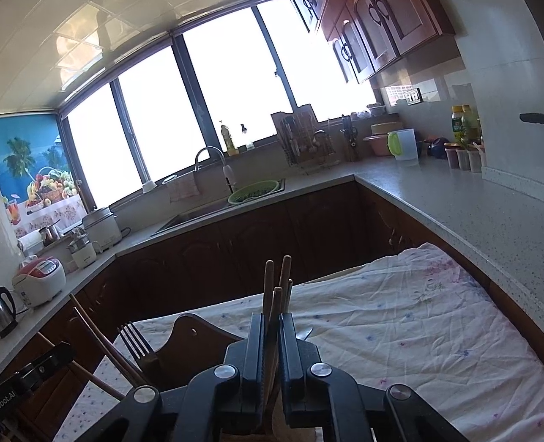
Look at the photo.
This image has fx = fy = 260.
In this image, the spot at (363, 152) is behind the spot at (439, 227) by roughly 1.08 metres.
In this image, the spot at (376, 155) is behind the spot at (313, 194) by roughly 0.28 metres.
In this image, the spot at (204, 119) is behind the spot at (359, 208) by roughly 0.63 metres.
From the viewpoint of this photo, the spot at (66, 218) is 1.72 metres away.
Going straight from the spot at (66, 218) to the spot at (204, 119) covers 1.43 metres.
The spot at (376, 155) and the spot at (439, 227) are 1.18 metres apart.
